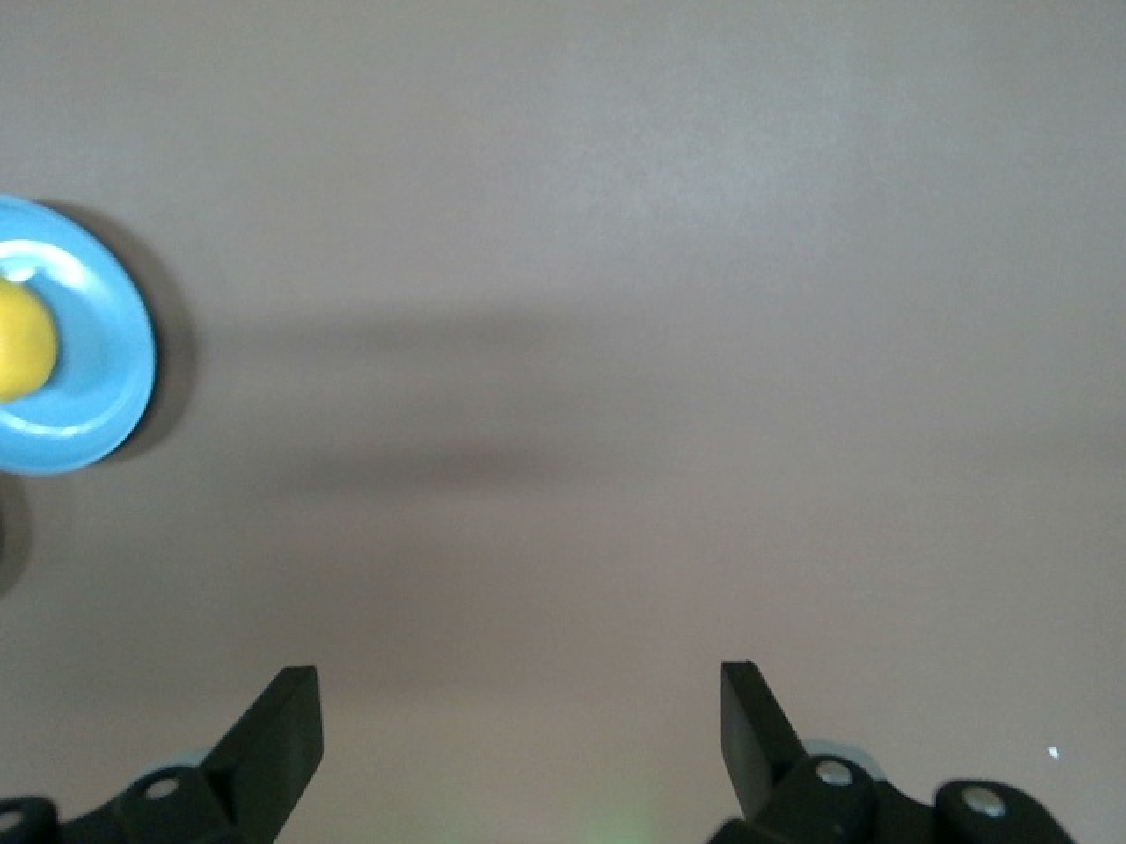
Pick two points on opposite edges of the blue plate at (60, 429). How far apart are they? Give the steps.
Actual size ≈ 17.8 cm
Opposite edges: (78, 225), (78, 466)
Size in pixels = 466 − 225 = 241 px
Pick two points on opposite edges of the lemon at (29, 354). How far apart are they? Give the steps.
Actual size ≈ 7.2 cm
Opposite edges: (29, 291), (29, 392)
Size in pixels = 392 − 291 = 101 px
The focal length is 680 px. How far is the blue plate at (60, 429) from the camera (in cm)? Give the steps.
Distance from the camera = focal length × actual size / size in pixels = 680 × 17.8 / 241 = 50.2 cm
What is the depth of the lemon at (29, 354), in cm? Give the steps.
Distance from the camera = focal length × actual size / size in pixels = 680 × 7.2 / 101 = 48.5 cm
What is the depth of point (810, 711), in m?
0.579
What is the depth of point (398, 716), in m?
0.591
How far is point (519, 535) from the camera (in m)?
0.543
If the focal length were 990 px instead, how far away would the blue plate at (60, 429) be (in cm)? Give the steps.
Distance from the camera = focal length × actual size / size in pixels = 990 × 17.8 / 241 = 73.1 cm
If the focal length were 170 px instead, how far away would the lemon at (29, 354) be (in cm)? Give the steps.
Distance from the camera = focal length × actual size / size in pixels = 170 × 7.2 / 101 = 12.1 cm
